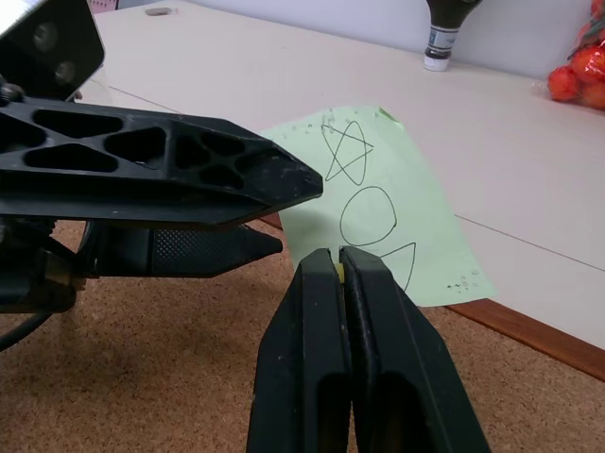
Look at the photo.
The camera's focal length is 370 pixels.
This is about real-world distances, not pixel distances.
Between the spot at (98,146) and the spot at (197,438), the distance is 12.0 cm.
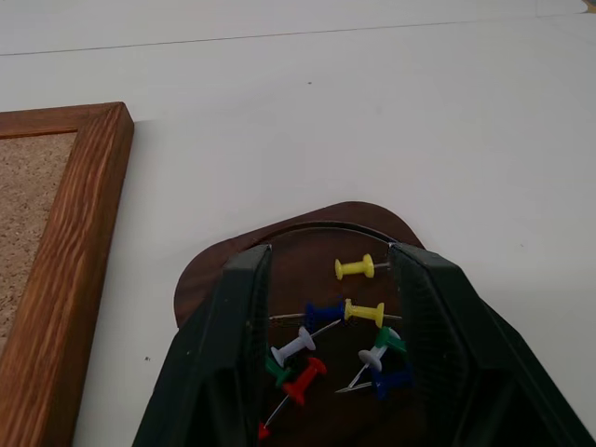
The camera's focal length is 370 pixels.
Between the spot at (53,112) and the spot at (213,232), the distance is 11.1 cm.
